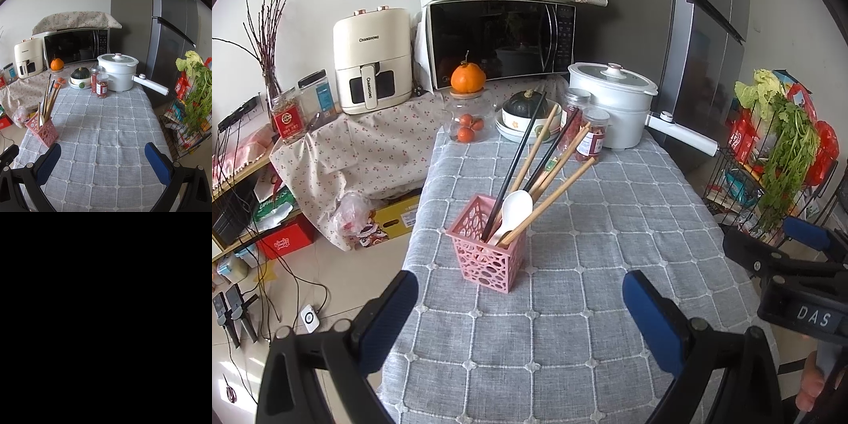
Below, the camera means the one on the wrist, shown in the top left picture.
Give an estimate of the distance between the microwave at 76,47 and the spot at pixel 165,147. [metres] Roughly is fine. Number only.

0.75

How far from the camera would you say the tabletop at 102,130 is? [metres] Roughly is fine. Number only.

0.37

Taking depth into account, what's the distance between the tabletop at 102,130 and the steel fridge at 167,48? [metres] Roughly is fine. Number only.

0.69

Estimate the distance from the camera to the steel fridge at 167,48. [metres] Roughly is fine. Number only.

0.52

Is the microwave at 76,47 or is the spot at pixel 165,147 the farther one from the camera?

microwave at 76,47

